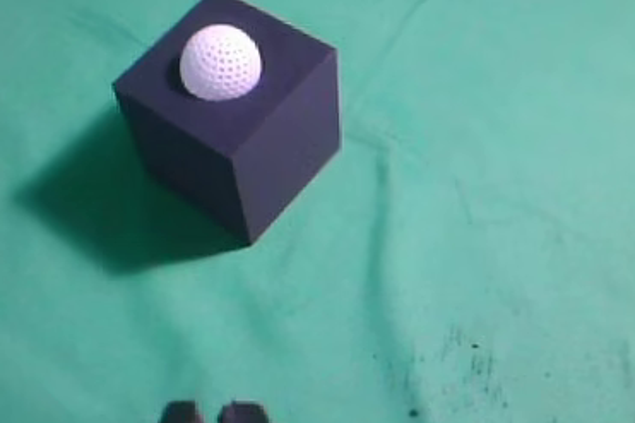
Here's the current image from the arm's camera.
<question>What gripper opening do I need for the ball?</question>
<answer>0.039 m</answer>
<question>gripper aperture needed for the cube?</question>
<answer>0.113 m</answer>
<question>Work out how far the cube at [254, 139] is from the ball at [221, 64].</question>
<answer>0.041 m</answer>
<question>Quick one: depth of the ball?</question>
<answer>0.403 m</answer>
